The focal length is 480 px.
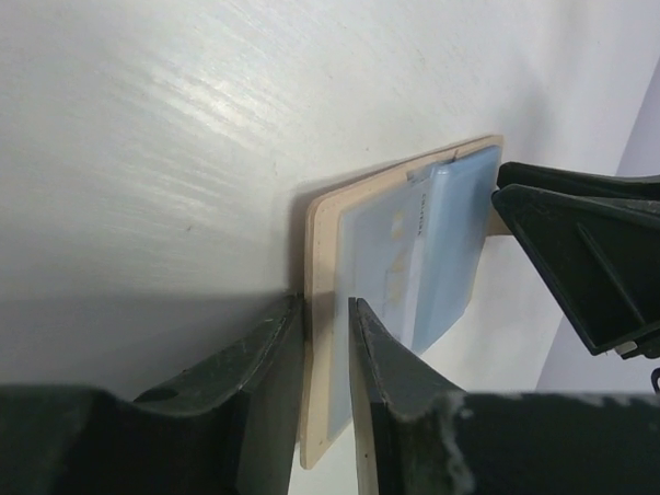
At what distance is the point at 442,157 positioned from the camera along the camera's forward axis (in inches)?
8.04

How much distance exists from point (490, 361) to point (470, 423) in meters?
0.42

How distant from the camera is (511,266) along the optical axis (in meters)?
0.37

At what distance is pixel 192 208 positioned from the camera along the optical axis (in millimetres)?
113

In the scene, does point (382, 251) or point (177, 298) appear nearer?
point (177, 298)

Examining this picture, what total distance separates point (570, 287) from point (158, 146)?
0.599 feet

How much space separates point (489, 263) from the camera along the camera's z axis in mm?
317

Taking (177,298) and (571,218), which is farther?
(571,218)

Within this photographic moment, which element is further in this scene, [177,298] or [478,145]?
[478,145]

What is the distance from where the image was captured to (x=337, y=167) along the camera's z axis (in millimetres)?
153

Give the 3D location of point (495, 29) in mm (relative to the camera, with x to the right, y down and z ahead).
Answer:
(75, -99, 214)

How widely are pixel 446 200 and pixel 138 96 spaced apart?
14.7cm

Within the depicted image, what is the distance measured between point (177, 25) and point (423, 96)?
10.9cm

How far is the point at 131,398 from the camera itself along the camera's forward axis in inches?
4.56

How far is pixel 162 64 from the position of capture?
0.316 feet

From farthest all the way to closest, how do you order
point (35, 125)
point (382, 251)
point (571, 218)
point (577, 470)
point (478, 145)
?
point (478, 145) > point (571, 218) > point (382, 251) > point (35, 125) > point (577, 470)

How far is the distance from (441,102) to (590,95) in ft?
0.95

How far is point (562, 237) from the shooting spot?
20.5cm

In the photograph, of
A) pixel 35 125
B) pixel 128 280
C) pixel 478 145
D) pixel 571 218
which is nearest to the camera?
pixel 35 125

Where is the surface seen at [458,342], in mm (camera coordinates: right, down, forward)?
(86, 63, 315)

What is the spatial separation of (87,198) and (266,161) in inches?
1.88

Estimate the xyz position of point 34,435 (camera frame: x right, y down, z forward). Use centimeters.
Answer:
(-2.0, 1.3, 3.2)

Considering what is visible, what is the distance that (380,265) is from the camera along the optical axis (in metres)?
0.18
